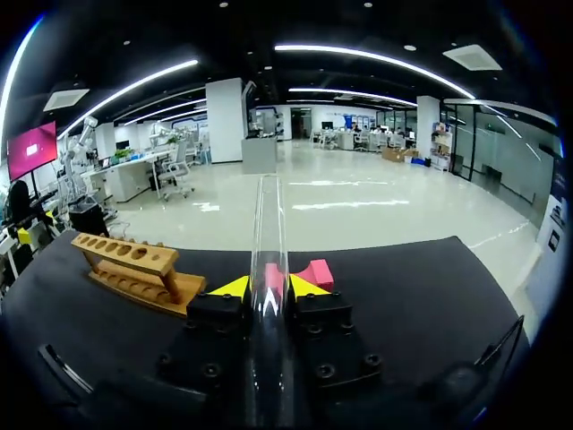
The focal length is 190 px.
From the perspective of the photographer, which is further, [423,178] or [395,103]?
[395,103]

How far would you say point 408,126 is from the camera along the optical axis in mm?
4890

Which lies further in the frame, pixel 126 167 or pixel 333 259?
pixel 126 167

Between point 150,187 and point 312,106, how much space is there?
499.5 centimetres

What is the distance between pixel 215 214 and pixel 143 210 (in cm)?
128.4

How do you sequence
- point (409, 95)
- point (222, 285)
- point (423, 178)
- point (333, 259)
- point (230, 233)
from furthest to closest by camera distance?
point (409, 95) → point (423, 178) → point (230, 233) → point (333, 259) → point (222, 285)

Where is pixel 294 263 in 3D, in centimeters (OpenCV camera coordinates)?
(2.9, 8.4, 27.6)

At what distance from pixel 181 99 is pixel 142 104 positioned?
1282 millimetres

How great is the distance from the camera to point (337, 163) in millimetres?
4301

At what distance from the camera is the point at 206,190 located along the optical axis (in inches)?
120.66

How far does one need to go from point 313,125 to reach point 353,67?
7.499 feet

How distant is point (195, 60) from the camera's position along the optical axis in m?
2.465

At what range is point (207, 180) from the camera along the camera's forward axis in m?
3.597

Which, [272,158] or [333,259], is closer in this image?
[333,259]

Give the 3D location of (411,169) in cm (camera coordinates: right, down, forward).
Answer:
(367.1, -103.9, 404.8)

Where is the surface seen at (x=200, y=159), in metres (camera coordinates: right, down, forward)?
(-2.059, -1.339, 4.831)

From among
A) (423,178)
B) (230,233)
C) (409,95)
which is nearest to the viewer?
(230,233)

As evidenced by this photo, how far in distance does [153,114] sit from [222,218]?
540.8 cm

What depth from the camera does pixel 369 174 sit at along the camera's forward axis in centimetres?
351.8

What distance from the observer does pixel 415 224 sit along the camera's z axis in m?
1.783

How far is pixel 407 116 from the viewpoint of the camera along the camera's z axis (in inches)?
188.97

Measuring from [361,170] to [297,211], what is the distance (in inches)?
93.99

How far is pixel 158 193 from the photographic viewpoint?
2797 mm
